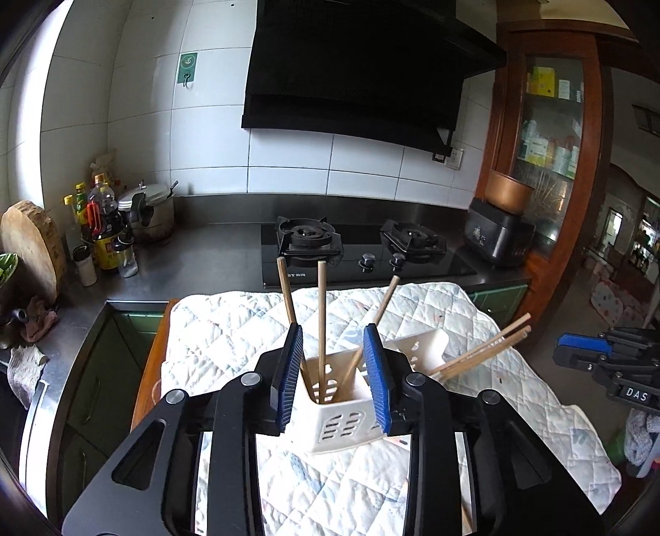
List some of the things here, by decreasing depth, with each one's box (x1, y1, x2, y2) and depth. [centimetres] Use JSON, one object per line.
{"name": "black gas stove", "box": [261, 218, 476, 288], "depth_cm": 84.9}
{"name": "copper-colored pot", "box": [485, 170, 534, 215], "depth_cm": 81.4}
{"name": "glass seasoning jar", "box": [112, 233, 138, 278], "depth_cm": 56.4}
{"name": "wooden chopstick", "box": [428, 326, 531, 380], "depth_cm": 27.5}
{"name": "wooden chopstick", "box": [332, 275, 400, 400], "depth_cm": 26.3}

